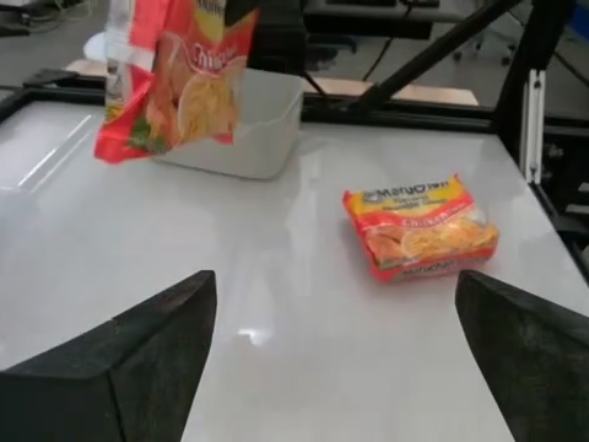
<question>How far apart are the spot at x=291, y=48 and the spot at x=349, y=63 in real space, point to point (millimetres)?</question>
<answer>501 mm</answer>
<question>The spot at x=77, y=349 vs the spot at x=349, y=63, which is nearer the lens?</question>
<answer>the spot at x=77, y=349</answer>
<question>how far away is the spot at x=292, y=371 from the camera in this shot
[millimetres]</question>
<answer>302 mm</answer>
<question>does the spot at x=178, y=165 sit further than 800 mm away from the lens</question>
<answer>nope</answer>
<question>Need to know the nearer one: the spot at x=232, y=402 or the spot at x=466, y=63.</question>
<answer>the spot at x=232, y=402</answer>
<question>i need the depth for the spot at x=291, y=48
[millimetres]</question>
<answer>566 mm</answer>
<question>What is the direct line distance between the spot at x=77, y=349 and the spot at x=232, y=402 (millimetres)?</question>
<answer>244 mm</answer>
